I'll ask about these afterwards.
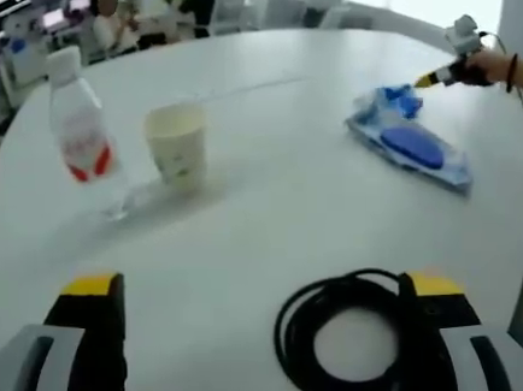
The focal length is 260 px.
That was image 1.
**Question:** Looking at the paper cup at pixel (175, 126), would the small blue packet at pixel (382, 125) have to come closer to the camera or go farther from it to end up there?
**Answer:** closer

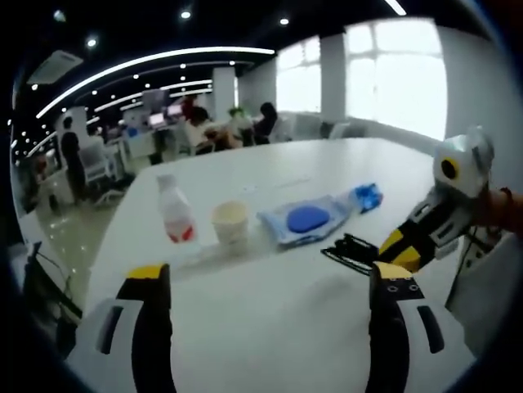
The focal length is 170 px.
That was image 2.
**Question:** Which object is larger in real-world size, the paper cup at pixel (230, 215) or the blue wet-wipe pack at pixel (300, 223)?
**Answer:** blue wet-wipe pack

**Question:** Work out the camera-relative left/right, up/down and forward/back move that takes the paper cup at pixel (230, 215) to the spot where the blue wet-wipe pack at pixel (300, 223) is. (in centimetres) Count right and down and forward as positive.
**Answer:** [14.0, 2.7, 6.6]

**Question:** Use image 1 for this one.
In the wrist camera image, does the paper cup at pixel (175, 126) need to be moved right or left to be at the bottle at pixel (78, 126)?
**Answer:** left

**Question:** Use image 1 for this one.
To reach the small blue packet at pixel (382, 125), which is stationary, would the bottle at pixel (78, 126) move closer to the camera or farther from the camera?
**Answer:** farther

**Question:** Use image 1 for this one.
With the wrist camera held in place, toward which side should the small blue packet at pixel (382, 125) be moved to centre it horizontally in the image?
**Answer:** left

